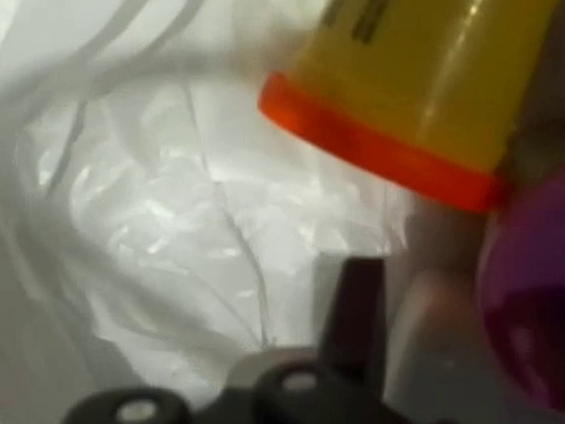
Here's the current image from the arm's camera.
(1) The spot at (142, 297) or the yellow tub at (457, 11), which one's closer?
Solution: the yellow tub at (457, 11)
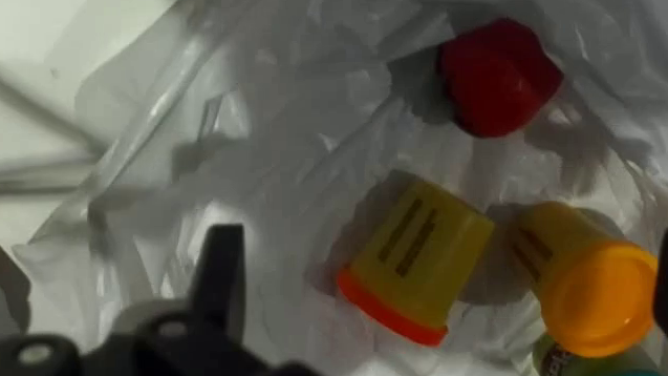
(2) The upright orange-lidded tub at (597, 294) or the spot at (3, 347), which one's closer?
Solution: the spot at (3, 347)
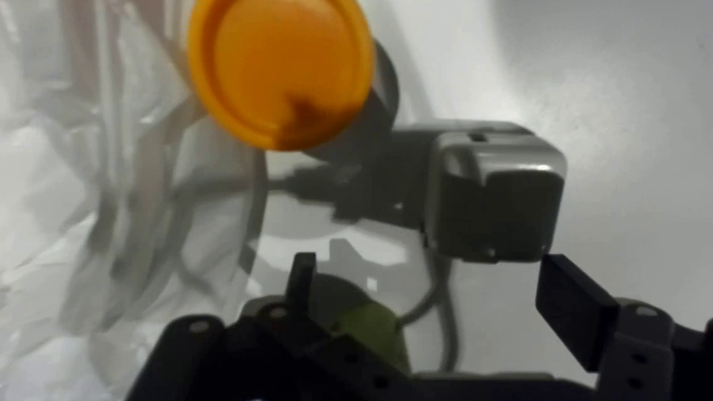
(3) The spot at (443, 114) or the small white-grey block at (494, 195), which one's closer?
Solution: the small white-grey block at (494, 195)
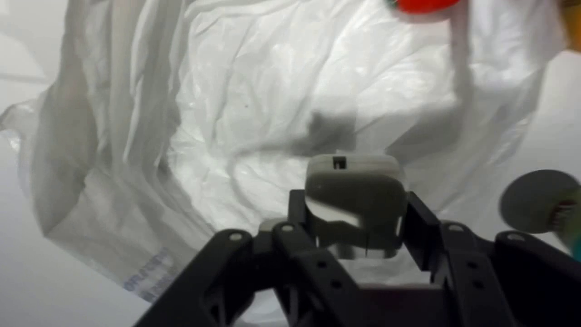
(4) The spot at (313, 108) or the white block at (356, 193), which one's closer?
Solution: the white block at (356, 193)
